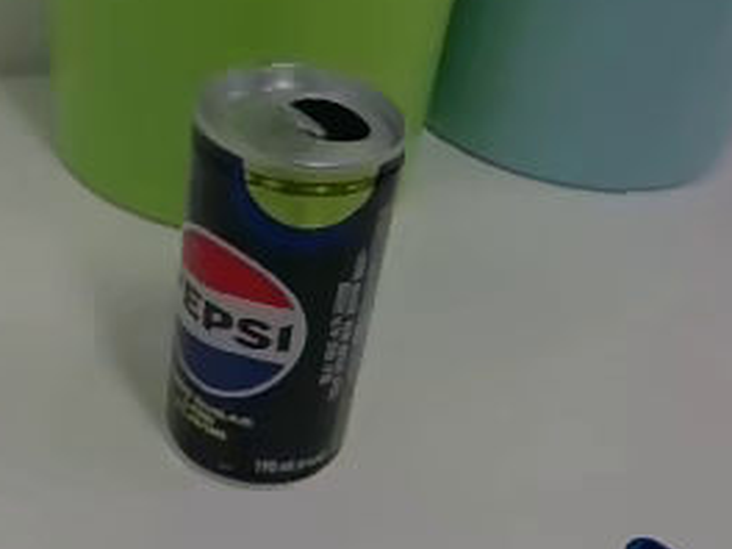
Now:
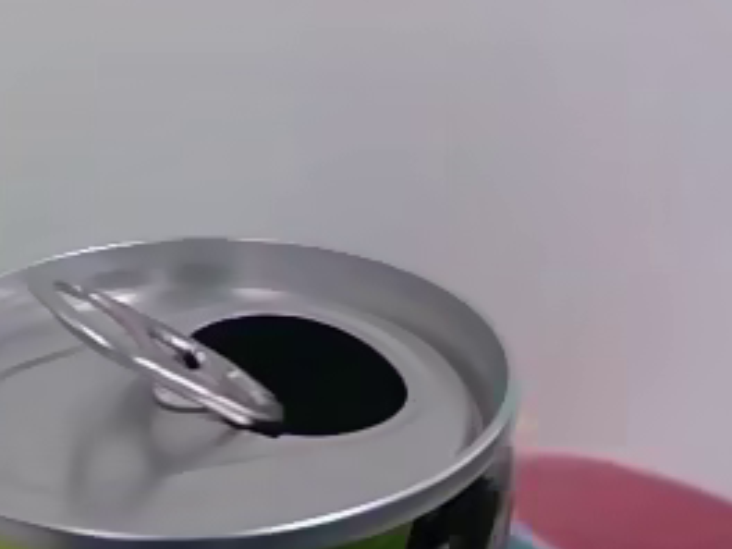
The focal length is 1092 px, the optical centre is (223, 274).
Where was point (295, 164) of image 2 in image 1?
out of view
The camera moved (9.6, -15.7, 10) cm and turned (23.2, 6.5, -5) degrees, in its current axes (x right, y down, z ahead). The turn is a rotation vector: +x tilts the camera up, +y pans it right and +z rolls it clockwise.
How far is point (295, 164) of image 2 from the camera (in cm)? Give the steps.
In image 1: out of view, so can't triangulate
Depth by eye ~ 42.7 cm
